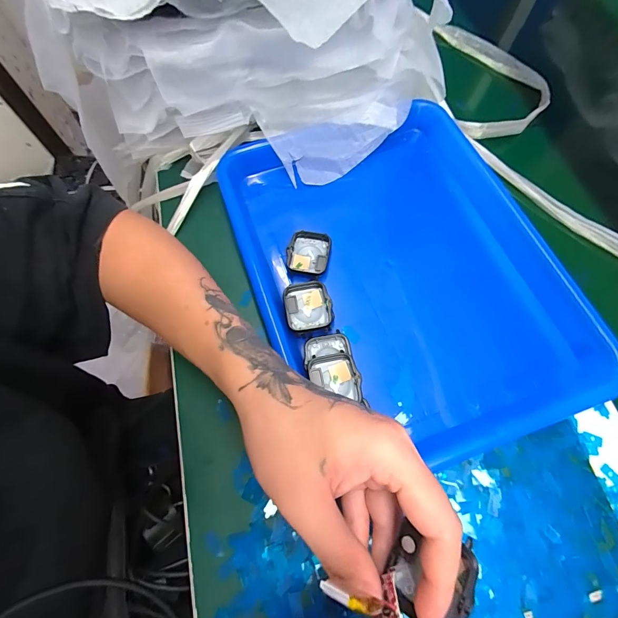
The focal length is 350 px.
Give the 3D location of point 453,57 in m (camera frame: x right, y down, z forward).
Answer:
(0.311, -0.542, 0.743)

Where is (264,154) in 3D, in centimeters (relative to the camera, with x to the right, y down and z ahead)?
(-4.5, -15.9, 35.4)

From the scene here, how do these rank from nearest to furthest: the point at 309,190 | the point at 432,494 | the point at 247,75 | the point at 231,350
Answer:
the point at 432,494, the point at 231,350, the point at 247,75, the point at 309,190

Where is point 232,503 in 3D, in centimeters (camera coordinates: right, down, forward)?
(-5.7, 14.4, 25.7)

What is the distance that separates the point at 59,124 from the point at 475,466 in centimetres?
160.2

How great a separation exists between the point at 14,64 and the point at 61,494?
54.07 inches

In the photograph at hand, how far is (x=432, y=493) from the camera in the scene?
0.503 feet

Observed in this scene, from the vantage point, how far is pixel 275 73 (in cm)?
31.7

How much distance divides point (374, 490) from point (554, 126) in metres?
2.412

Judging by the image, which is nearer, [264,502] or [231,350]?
[231,350]

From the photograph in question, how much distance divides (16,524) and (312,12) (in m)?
0.446

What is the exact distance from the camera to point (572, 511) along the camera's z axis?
9.80 inches

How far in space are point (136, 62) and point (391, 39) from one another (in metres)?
0.217

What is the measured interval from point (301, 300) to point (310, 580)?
203mm

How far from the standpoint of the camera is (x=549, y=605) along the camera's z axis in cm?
22.9

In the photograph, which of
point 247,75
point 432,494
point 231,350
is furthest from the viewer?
point 247,75

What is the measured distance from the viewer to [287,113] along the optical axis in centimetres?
35.3

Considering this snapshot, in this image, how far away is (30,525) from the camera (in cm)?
25.0

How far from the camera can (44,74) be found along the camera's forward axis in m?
0.316

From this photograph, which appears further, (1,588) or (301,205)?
(301,205)

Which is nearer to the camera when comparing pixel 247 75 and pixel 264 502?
pixel 264 502

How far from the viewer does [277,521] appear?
0.250 meters

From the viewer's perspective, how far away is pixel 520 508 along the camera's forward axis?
9.84 inches
